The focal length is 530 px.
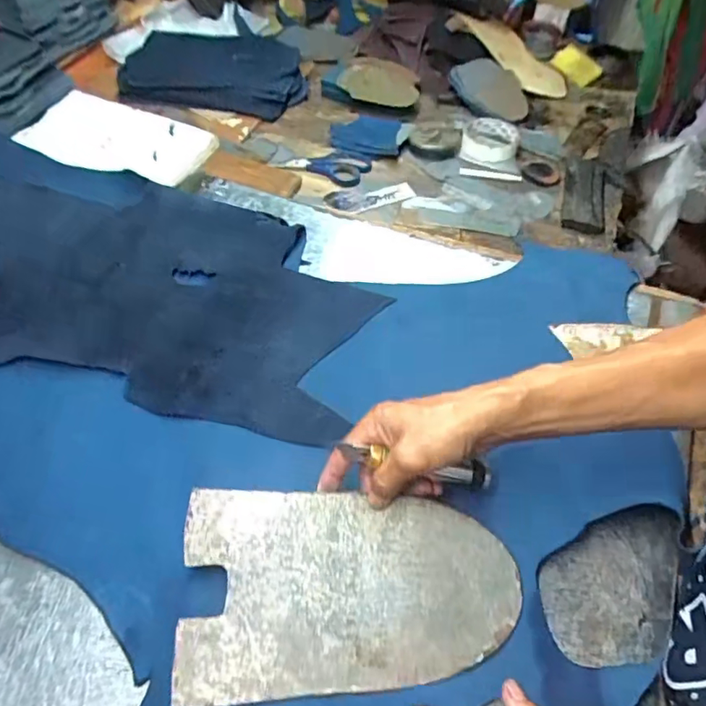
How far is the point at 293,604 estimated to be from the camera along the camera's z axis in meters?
0.40

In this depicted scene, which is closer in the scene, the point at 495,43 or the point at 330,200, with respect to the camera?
the point at 330,200

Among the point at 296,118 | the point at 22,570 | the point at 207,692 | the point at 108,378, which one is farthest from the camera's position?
the point at 296,118

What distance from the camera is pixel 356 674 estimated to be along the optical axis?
38.1cm

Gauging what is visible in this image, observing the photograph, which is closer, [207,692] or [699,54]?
[207,692]

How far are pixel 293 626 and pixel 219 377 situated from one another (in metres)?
0.24

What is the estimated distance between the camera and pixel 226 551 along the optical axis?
0.41 metres

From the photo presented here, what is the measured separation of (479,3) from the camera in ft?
3.22

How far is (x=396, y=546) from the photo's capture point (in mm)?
416

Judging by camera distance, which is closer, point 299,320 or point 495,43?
point 299,320

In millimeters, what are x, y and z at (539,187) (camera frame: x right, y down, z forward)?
(267, -236, 757)

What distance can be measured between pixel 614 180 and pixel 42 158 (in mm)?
806

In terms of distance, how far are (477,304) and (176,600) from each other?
0.41m

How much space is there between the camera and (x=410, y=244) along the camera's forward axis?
0.67 metres

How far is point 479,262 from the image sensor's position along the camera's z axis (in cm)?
64.2

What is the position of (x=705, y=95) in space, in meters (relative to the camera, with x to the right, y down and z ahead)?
(1.336, -0.975, 2.009)

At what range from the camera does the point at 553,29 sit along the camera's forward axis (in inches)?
41.53

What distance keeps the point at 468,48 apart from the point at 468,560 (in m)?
0.90

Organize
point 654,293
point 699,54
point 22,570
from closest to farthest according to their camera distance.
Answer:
1. point 22,570
2. point 654,293
3. point 699,54

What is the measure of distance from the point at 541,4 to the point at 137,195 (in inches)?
35.64

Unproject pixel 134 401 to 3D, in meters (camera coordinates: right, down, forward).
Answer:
(-0.213, 0.047, 0.517)

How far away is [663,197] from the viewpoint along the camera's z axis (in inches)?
40.62

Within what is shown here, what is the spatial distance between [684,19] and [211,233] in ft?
3.05
